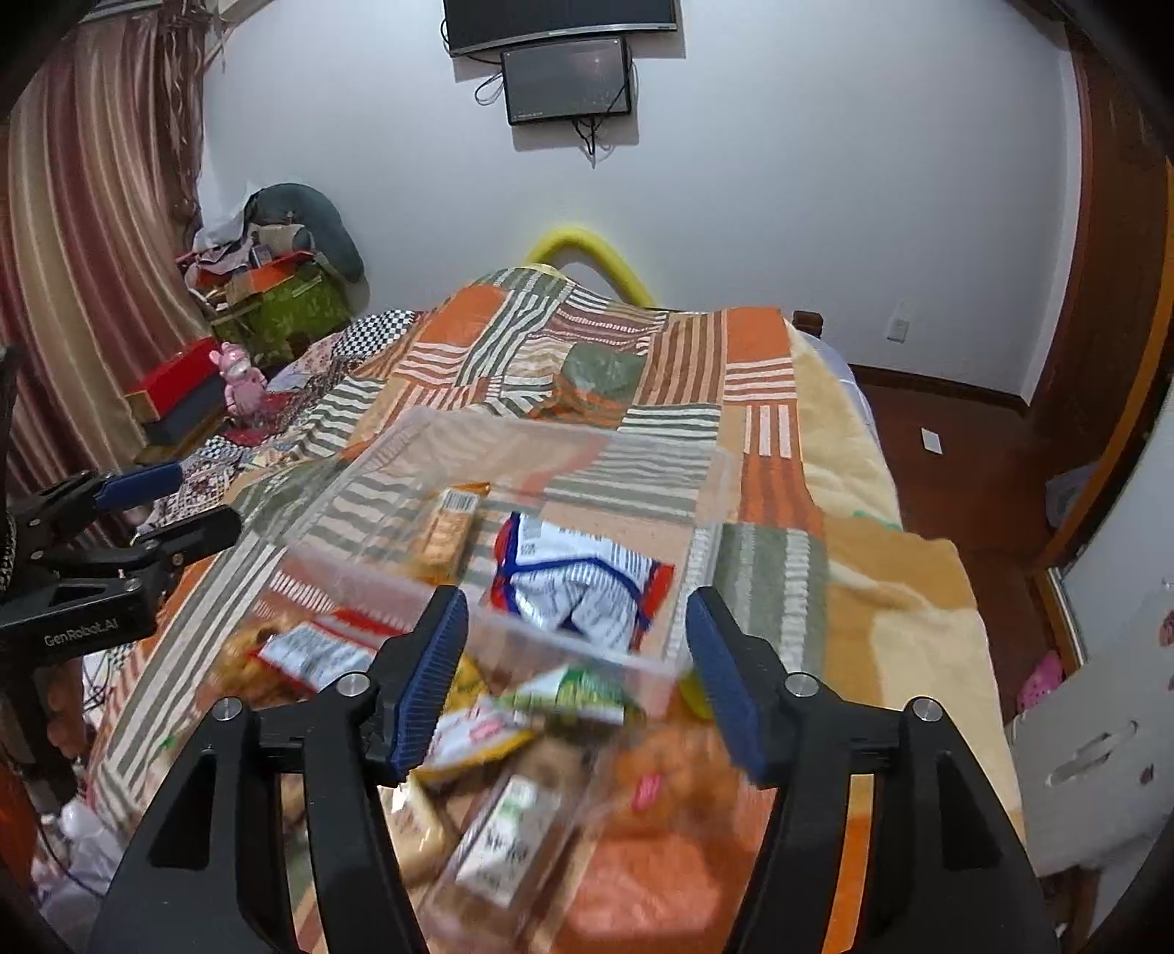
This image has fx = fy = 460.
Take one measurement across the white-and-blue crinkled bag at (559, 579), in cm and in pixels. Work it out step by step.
True size ≈ 10.6 cm
Opposite edges: (495, 559), (658, 611)
Apparent size = √((658 − 495)² + (611 − 559)²) = 171 px
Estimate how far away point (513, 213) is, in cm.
137.5
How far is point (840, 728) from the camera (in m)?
0.060
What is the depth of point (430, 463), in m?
0.391
